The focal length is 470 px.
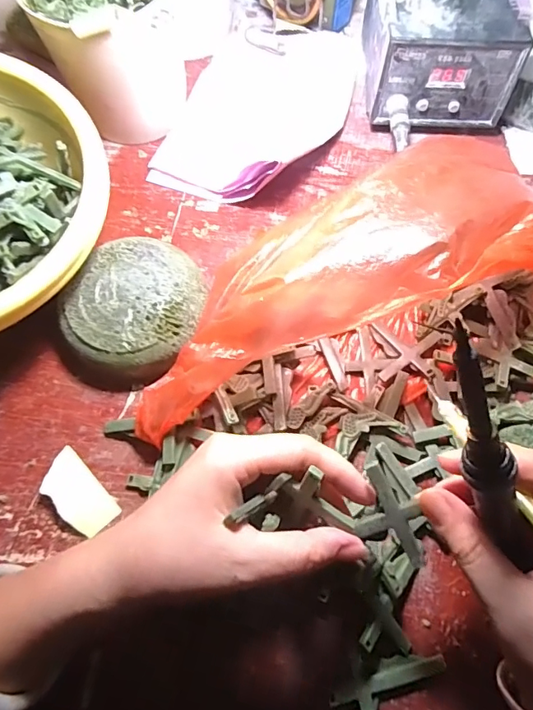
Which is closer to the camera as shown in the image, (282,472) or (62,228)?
(282,472)

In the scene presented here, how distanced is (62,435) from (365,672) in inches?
9.57

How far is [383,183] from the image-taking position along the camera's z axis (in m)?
0.288

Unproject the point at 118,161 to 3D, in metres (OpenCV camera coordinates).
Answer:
(-0.134, -0.176, 0.421)

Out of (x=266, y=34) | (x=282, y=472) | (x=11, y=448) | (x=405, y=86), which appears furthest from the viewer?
(x=266, y=34)

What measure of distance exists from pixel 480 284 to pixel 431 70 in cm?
18.9

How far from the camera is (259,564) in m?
0.228

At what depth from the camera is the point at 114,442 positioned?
0.339 m

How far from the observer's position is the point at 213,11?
0.428 meters

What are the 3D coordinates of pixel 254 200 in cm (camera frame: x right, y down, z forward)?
(-1.0, -13.6, 40.4)

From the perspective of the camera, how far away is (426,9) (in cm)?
35.9

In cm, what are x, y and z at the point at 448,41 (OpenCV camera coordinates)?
(14.2, -24.5, 34.7)

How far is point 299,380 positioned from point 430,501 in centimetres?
13.9

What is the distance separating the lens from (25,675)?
246 millimetres

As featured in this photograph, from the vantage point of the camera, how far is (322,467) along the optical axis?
0.248 meters

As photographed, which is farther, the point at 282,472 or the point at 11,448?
the point at 11,448

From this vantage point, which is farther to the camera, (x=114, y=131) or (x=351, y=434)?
(x=114, y=131)

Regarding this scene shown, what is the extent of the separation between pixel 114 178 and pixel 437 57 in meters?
0.289

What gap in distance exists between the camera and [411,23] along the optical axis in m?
0.350

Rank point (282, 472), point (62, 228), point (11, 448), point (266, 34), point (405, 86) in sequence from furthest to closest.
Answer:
point (266, 34) > point (405, 86) > point (11, 448) > point (62, 228) > point (282, 472)

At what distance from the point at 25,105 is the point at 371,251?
28.4 centimetres

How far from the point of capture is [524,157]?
0.420 m

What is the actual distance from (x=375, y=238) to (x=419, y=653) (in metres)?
0.250
